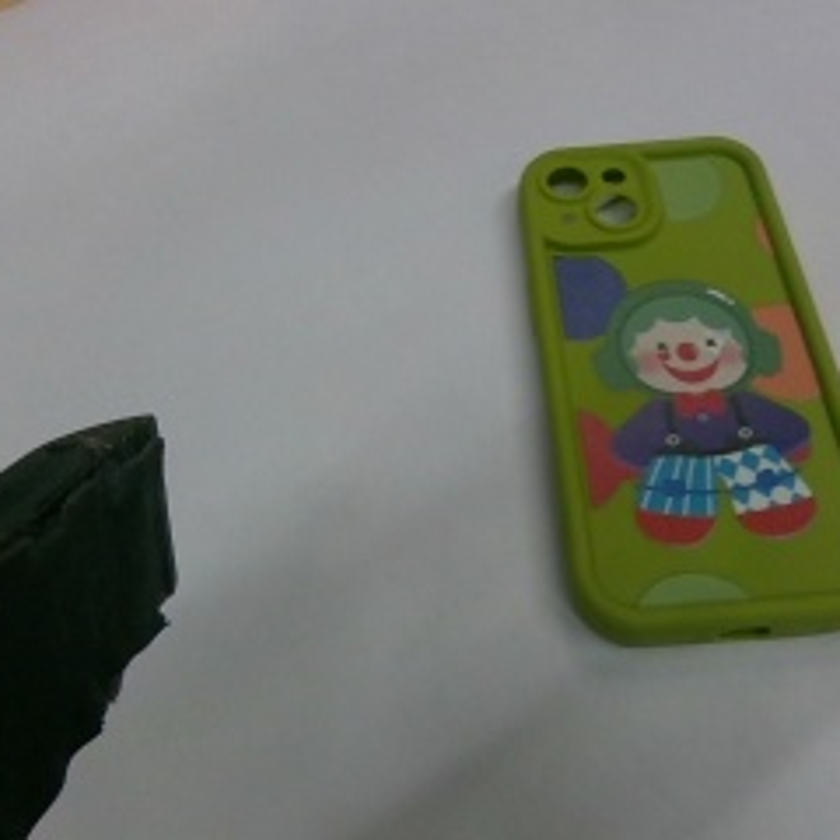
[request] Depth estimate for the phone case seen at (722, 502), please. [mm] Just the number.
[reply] 181
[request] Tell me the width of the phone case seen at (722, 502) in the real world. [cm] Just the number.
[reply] 7.5
